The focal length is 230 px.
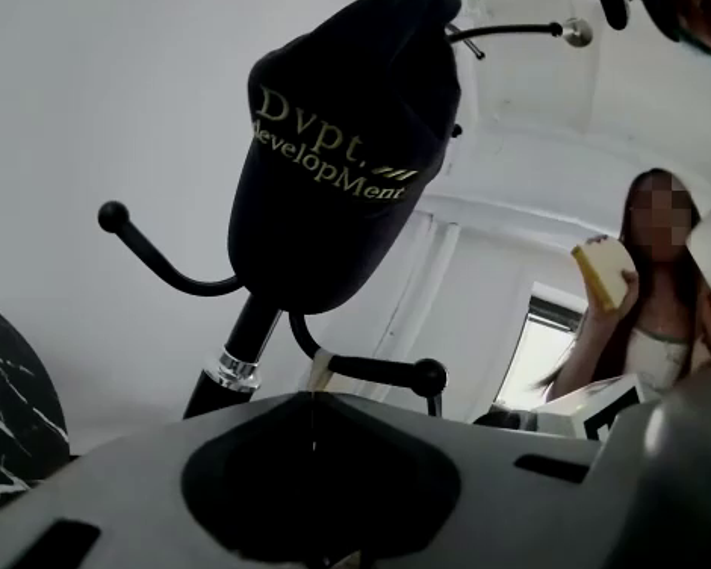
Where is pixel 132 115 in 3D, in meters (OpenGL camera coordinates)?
(-0.552, 0.450, -0.331)

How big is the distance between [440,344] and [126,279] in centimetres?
159.7

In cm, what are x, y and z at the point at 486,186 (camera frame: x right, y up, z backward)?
(80.0, 57.3, -126.6)

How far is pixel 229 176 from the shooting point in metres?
0.630

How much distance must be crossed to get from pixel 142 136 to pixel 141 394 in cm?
85.3

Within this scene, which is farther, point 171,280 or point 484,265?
point 484,265

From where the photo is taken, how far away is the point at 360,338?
154.0 cm

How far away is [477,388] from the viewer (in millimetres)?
1325

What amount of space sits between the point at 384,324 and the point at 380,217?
56.95 inches

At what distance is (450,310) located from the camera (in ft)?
4.836

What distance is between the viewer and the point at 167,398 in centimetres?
64.6

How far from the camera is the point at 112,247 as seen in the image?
397 mm

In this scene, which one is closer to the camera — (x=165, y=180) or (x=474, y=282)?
(x=165, y=180)

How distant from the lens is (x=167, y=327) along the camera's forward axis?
596 millimetres

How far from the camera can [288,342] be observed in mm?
1240

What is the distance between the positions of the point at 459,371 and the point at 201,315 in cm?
144.5

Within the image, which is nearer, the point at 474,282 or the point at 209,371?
the point at 209,371
